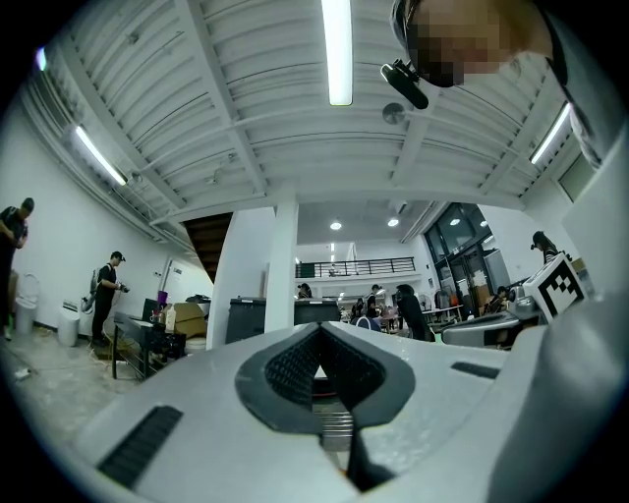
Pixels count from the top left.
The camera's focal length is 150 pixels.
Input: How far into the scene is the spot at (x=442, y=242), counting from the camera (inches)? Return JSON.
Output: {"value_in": 209.3}
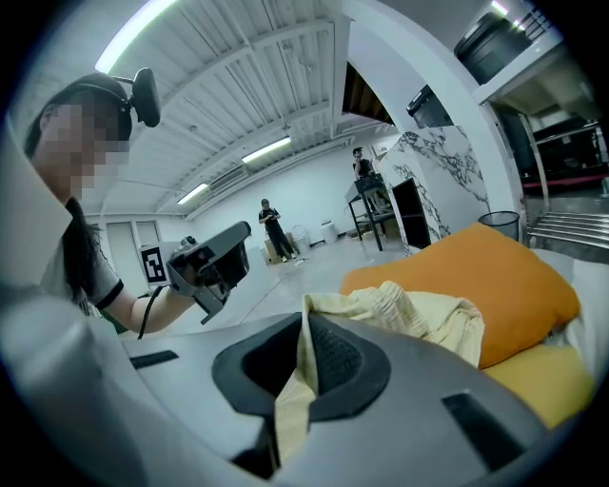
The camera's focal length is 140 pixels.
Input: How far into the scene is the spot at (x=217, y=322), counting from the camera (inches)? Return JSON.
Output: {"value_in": 45.0}
